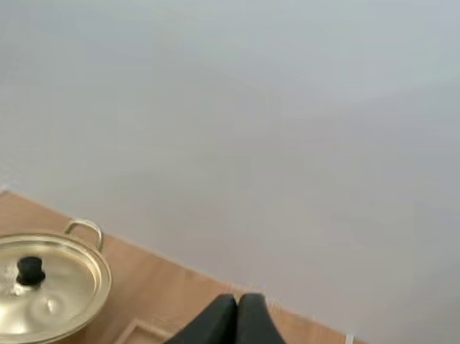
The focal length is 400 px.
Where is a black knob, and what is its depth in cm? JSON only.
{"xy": [31, 274], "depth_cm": 41.8}
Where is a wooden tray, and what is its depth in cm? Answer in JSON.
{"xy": [142, 337], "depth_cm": 49.3}
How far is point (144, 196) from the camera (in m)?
0.594
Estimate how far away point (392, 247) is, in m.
0.546
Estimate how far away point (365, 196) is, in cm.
52.1
